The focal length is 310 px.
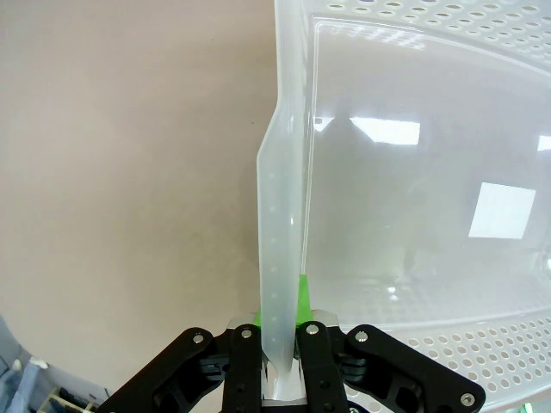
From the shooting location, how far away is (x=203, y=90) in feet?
0.548

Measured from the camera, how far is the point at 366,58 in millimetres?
151

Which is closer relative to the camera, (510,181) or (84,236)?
(510,181)

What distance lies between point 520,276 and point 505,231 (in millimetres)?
57

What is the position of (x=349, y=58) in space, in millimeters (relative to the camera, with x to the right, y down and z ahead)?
(40, -83, 151)

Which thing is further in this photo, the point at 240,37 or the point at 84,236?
the point at 84,236

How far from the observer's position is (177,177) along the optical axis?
0.623 ft

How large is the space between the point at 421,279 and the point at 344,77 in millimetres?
147

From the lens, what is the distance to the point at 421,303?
0.213 meters

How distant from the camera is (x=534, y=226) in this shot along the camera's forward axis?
0.599 ft

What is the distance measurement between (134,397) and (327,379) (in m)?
0.057

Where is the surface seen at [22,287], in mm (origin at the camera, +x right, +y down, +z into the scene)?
(-291, 89, 266)

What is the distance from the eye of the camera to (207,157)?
18.2 centimetres

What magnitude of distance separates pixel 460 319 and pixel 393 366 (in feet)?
0.603

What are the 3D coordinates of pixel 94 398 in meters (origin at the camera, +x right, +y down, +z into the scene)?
(-0.263, 0.273, 0.338)

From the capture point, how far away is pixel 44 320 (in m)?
0.281

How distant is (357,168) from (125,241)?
172 mm

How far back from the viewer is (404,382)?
0.264 feet

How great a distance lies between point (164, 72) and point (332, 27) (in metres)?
0.100

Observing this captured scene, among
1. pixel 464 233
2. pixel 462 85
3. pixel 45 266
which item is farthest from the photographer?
pixel 45 266

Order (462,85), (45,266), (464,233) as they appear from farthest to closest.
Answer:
1. (45,266)
2. (464,233)
3. (462,85)

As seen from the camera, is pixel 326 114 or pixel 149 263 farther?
pixel 149 263

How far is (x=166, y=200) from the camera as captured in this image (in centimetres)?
19.7
